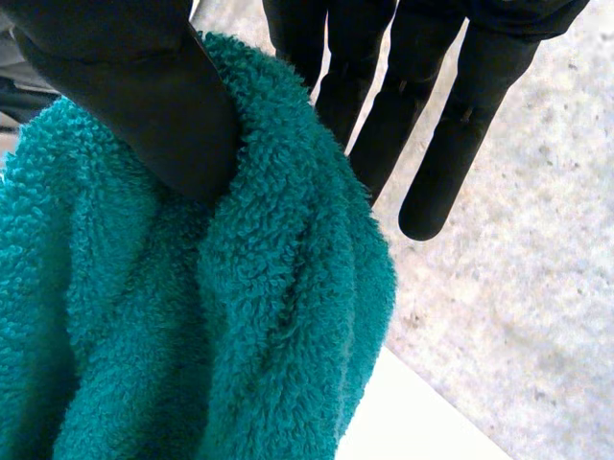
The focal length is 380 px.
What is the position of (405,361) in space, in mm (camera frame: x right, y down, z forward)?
(174, 232, 646)

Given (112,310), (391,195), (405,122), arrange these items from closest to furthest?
1. (112,310)
2. (405,122)
3. (391,195)

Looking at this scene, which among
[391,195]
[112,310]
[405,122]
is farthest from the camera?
[391,195]

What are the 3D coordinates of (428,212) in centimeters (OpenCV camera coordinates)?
(4.6, -0.5, 14.1)

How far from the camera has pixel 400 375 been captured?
0.63m

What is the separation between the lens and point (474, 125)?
13.2 cm

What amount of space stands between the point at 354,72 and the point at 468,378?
59.4cm

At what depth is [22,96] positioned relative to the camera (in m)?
0.46

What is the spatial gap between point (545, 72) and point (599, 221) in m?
0.23

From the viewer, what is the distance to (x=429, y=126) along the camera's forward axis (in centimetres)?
62.9

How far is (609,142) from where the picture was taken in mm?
510

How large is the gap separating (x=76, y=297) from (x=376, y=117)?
121 millimetres

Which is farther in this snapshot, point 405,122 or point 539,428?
point 539,428

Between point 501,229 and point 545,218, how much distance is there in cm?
6.0

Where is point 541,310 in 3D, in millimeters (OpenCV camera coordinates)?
(350, 123, 552)

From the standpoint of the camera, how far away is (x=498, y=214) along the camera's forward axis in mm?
577

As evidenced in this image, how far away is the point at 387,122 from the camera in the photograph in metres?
0.15

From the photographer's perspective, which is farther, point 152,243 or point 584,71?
point 584,71

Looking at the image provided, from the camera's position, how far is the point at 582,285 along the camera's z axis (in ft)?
1.73

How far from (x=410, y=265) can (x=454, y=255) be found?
73mm

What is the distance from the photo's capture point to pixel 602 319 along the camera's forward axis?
51.8cm

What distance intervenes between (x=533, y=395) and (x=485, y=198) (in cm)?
30.2

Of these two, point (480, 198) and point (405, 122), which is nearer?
point (405, 122)
